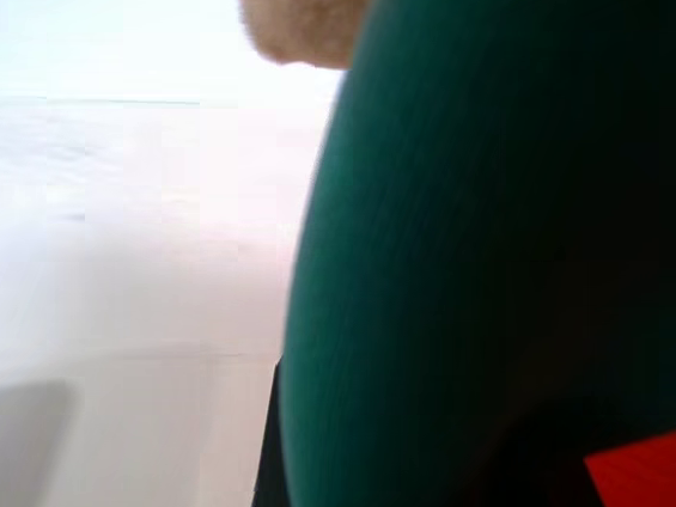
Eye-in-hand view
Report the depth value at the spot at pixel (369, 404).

Roughly 2.3 in from the viewpoint.

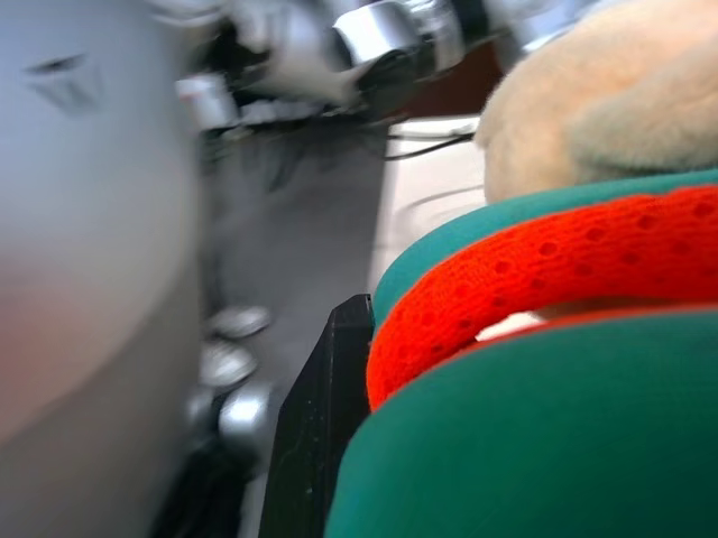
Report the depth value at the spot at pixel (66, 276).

Roughly 6.7 in from the viewpoint.

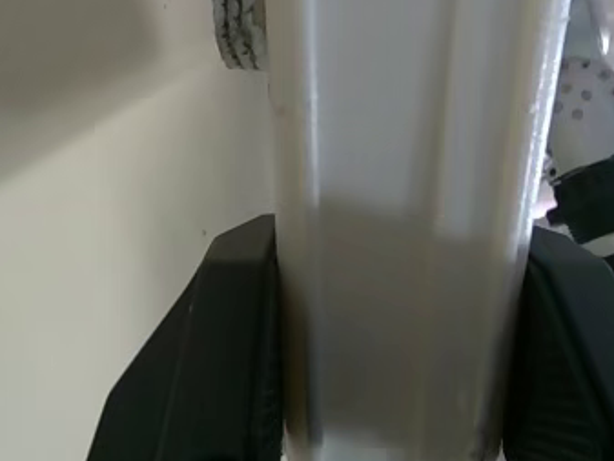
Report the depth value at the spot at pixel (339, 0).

Roughly 2.5 in from the viewpoint.

